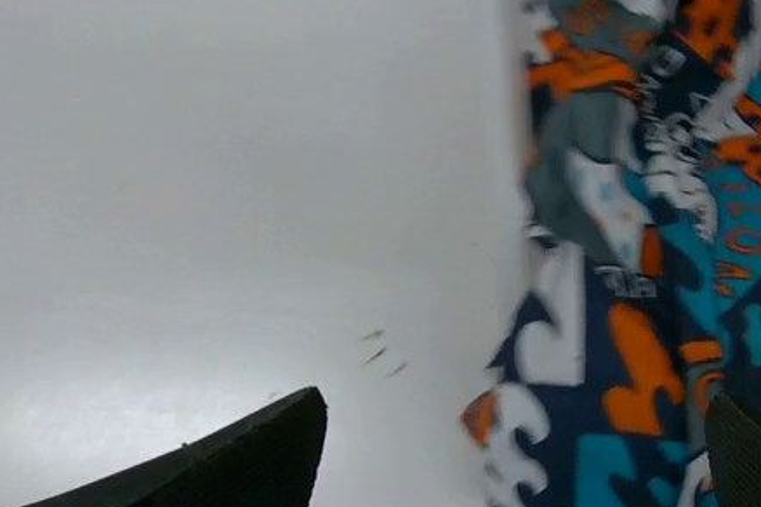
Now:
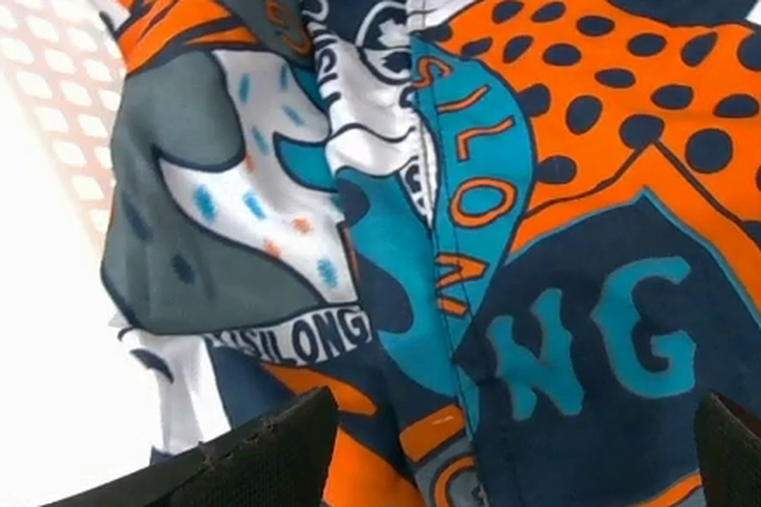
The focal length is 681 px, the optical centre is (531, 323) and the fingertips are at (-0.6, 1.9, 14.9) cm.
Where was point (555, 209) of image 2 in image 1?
out of view
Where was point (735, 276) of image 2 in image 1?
out of view
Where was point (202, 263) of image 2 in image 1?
[571, 209]
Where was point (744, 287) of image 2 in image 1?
out of view
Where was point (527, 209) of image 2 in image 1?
out of view
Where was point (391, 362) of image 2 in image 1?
[683, 304]
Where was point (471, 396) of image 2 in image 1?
[726, 341]
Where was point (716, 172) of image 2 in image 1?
out of view
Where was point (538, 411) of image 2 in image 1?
out of view
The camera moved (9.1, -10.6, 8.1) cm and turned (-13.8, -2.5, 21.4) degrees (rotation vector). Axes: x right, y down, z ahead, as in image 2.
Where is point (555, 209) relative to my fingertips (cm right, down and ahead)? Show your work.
Match in image 1: out of view, so can't triangulate
Depth ~ 18.1 cm
Right of the camera = (x - centre x) * depth / focal length = (555 - 531) * 18.1 / 681 = 0.6 cm
Down from the camera = (y - centre y) * depth / focal length = (209 - 323) * 18.1 / 681 = -3.0 cm
From the fingertips = (right, down, depth) - fingertips = (0.6, -3.0, 18.1) - (-0.6, 1.9, 14.9) = (1.2, -4.9, 3.2) cm
Is that point where the fingertips would close? no
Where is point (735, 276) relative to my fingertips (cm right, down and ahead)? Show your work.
Match in image 1: out of view, so can't triangulate
Depth ~ 17.2 cm
Right of the camera = (x - centre x) * depth / focal length = (735 - 531) * 17.2 / 681 = 5.2 cm
Down from the camera = (y - centre y) * depth / focal length = (276 - 323) * 17.2 / 681 = -1.2 cm
From the fingertips = (right, down, depth) - fingertips = (5.2, -1.2, 17.2) - (-0.6, 1.9, 14.9) = (5.8, -3.1, 2.3) cm
Is that point where the fingertips would close? no
